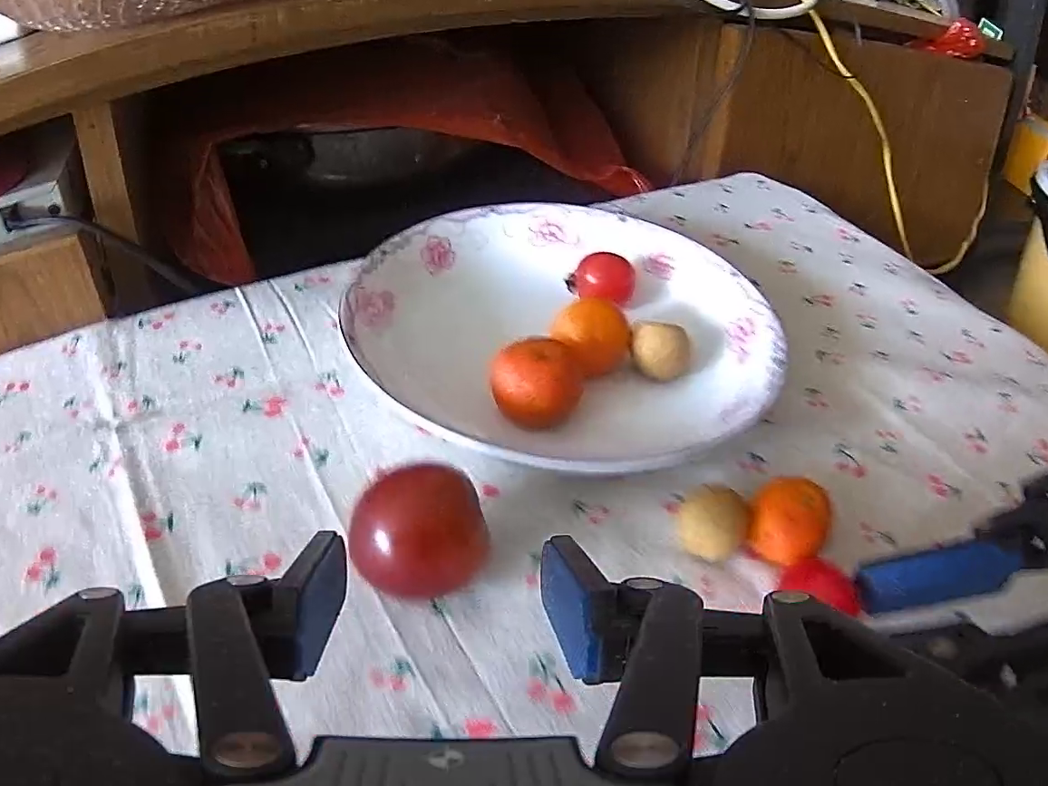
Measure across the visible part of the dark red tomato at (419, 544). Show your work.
Real size: about 3.8 cm
Endpoints: (397, 468), (434, 595)
Apparent size = sqrt((434 - 397)^2 + (595 - 468)^2) = 132 px
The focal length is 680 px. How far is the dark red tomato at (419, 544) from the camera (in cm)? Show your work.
Distance from the camera = focal length * real size / apparent size = 680 * 3.8 / 132 = 19.6 cm
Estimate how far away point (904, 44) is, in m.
0.433
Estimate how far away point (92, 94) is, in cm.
26.9
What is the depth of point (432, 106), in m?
0.403
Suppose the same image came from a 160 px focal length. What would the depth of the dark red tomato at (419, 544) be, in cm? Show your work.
Distance from the camera = focal length * real size / apparent size = 160 * 3.8 / 132 = 4.6 cm
